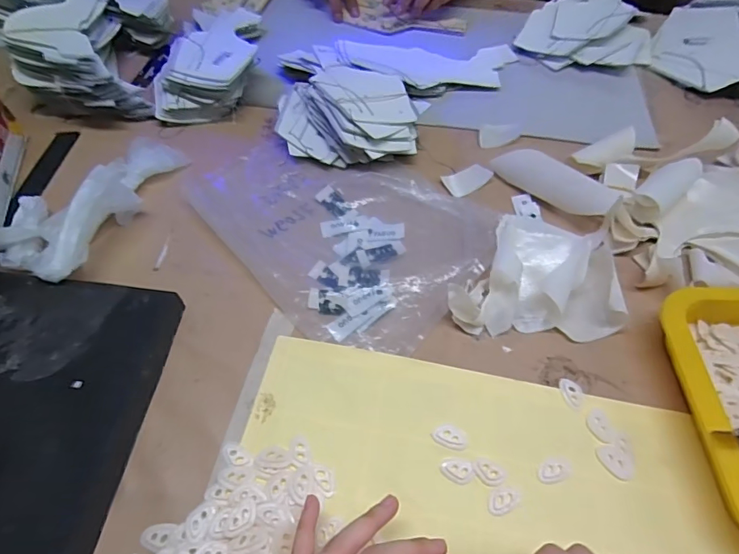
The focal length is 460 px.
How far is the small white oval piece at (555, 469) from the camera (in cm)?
33.0
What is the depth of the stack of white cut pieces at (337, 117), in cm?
51.7
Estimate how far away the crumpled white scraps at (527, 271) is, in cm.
40.3
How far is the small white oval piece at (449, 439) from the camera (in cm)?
34.0
